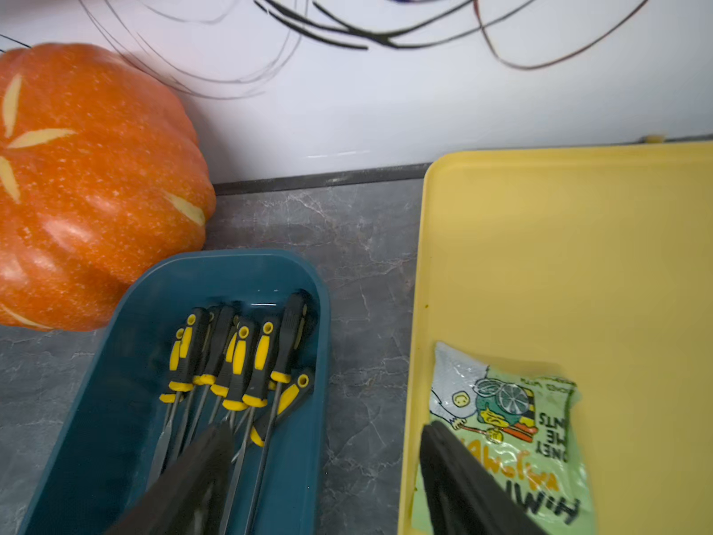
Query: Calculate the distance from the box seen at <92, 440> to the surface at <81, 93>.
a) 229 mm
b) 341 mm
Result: a) 229 mm
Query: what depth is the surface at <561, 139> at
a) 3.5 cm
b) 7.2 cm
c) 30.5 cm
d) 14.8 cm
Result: c) 30.5 cm
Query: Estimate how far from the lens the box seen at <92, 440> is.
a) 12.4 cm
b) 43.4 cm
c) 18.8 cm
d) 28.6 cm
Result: c) 18.8 cm
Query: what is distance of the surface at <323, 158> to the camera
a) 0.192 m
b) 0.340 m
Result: b) 0.340 m
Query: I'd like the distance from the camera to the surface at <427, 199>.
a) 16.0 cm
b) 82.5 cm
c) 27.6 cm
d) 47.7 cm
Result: c) 27.6 cm
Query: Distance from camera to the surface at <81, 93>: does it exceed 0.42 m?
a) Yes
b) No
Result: b) No
